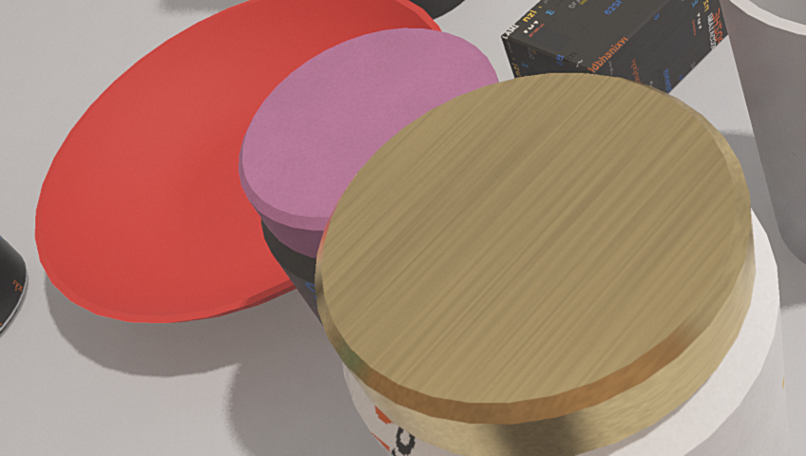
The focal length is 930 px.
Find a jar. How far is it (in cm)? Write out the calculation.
Pixel: (556, 280)
Edges: (316, 264), (776, 264)
Apparent size = 776 − 316 = 460 px
True size ≈ 7.0 cm
Distance = focal length × true size / apparent size = 930 × 7.0 / 460 = 14.2 cm
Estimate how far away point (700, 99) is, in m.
0.34
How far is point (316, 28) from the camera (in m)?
0.42
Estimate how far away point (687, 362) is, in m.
0.12
